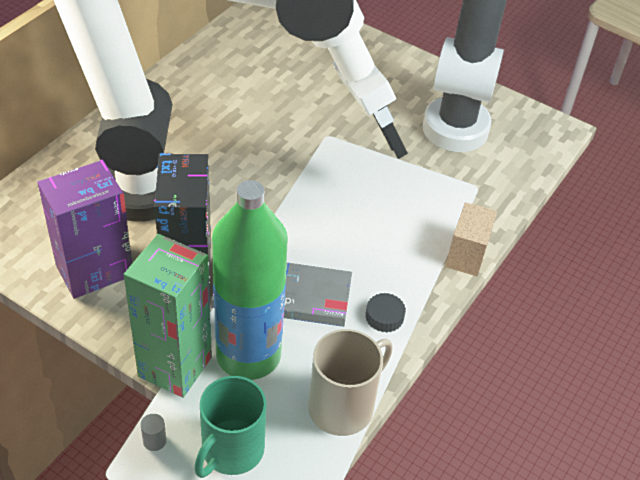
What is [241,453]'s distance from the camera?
115.1cm

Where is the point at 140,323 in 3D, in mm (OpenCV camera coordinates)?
(-216, 100, 1173)

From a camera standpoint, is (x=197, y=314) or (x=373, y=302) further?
(x=373, y=302)

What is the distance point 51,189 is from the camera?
1.25m

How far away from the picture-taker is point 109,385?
2119 mm

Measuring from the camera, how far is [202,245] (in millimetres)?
1304

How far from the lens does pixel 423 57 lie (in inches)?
69.12

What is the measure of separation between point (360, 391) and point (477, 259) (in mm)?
330

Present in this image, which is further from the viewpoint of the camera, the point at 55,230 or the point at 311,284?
the point at 311,284

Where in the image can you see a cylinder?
(153, 432)

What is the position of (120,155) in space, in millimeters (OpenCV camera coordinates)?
(-278, -118, 1361)

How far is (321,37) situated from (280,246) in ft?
0.93

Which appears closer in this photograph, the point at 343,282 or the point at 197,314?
the point at 197,314

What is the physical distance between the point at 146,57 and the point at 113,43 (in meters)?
0.42

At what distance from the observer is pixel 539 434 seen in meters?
2.17

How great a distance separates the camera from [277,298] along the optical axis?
117.7cm

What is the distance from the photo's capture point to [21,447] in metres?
1.92

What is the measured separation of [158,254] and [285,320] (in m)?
0.27
